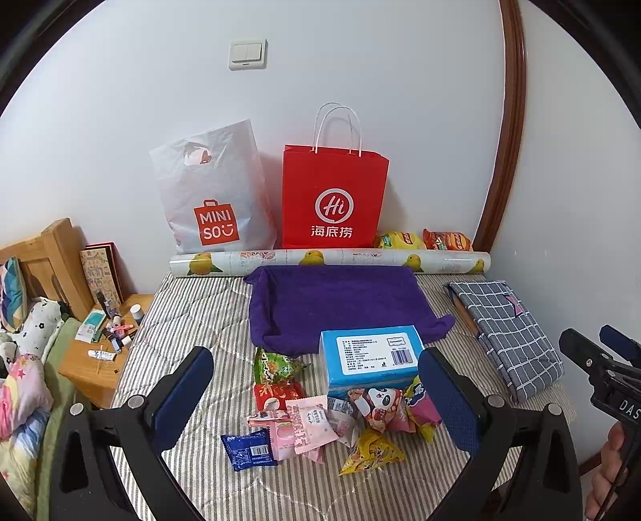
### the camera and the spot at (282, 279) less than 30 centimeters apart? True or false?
False

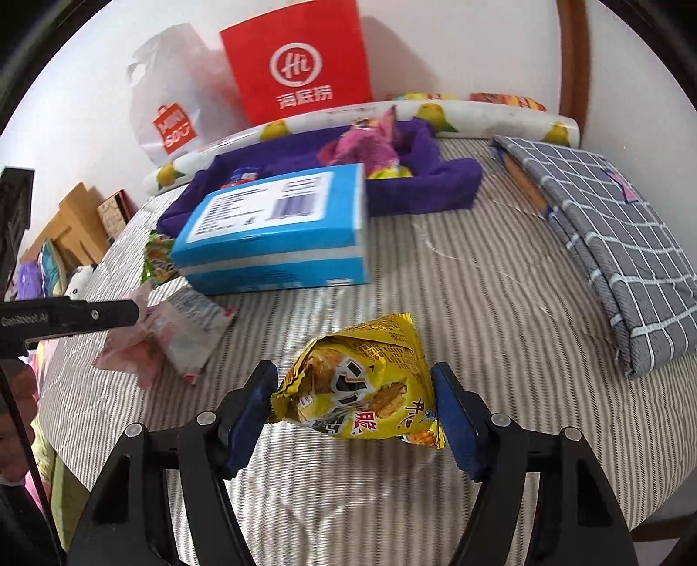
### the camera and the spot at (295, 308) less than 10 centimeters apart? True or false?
False

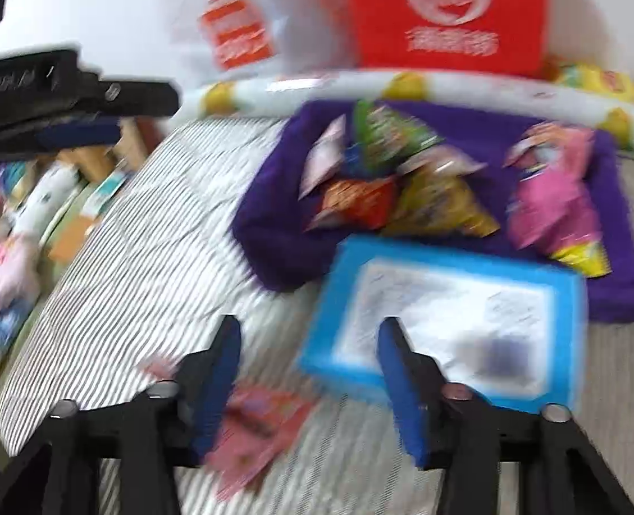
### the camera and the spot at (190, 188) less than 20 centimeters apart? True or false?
False

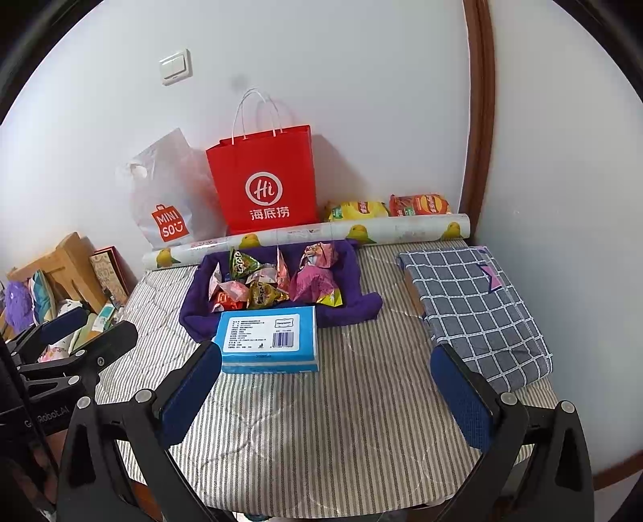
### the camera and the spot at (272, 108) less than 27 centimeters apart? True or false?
False

